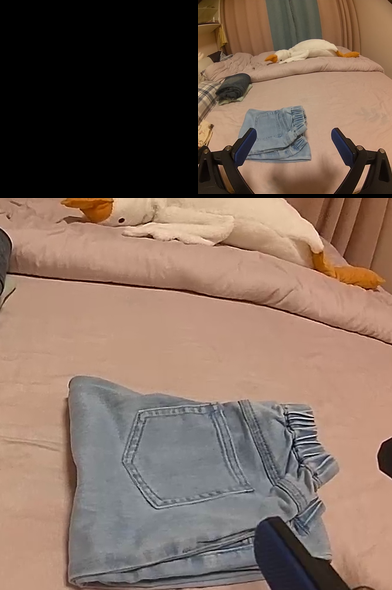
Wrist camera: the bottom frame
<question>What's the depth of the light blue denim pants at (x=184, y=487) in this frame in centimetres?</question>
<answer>30.0 cm</answer>
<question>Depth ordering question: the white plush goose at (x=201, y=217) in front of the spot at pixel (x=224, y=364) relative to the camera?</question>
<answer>No</answer>
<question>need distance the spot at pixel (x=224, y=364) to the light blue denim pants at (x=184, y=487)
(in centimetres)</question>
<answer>26.2 cm</answer>
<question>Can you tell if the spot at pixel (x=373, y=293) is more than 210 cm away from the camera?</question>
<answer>No</answer>
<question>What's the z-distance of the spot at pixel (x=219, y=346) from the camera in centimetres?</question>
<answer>56.4 cm</answer>
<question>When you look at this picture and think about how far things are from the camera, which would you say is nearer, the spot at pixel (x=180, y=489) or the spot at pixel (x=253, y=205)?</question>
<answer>The spot at pixel (x=180, y=489)</answer>
